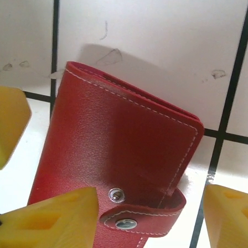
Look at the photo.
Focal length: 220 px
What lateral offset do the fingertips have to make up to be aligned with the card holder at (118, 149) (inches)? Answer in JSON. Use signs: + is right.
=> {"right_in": -0.6}
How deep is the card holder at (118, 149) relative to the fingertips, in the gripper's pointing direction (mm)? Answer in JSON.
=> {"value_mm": 17}
